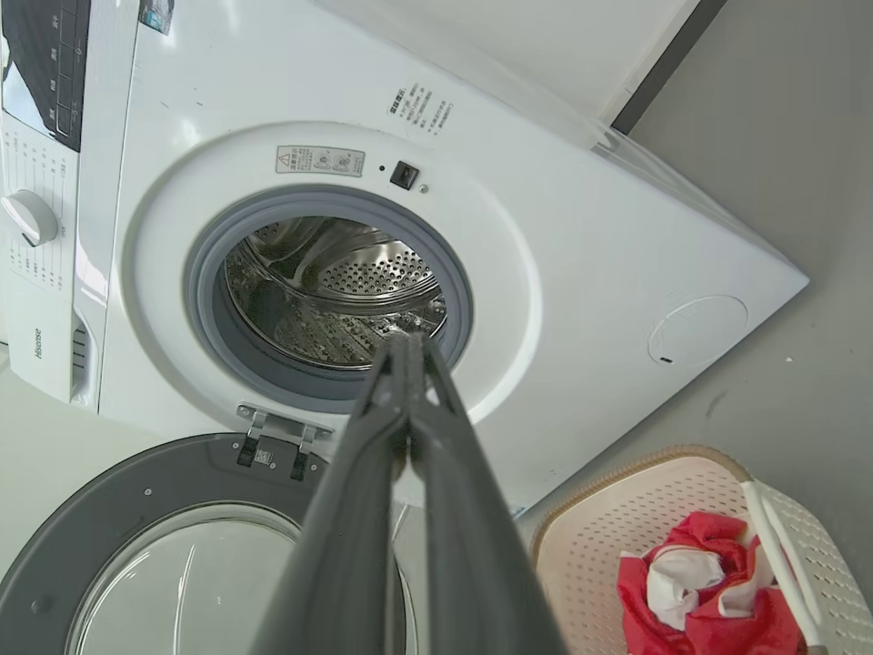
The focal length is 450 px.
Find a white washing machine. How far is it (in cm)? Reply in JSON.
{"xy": [285, 201], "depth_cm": 44.6}
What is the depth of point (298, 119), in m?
0.379
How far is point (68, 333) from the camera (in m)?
0.543
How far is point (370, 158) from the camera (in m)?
0.418
